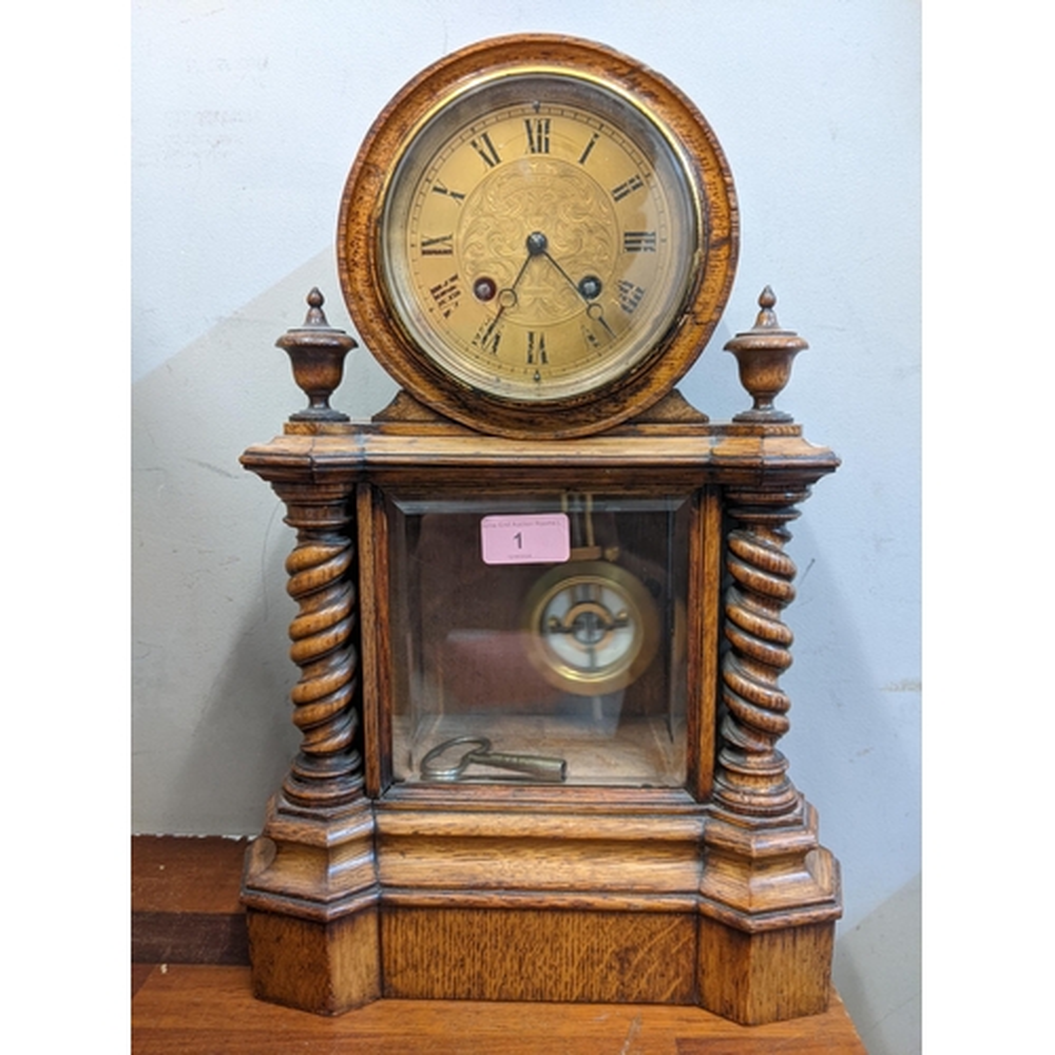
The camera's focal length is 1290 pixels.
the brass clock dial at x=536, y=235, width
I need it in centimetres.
17
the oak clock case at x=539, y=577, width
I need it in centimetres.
22
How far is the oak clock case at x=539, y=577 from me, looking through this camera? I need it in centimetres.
61
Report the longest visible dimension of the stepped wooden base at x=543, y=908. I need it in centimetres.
27
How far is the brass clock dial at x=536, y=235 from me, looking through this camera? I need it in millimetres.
569
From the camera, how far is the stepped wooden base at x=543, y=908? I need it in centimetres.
58
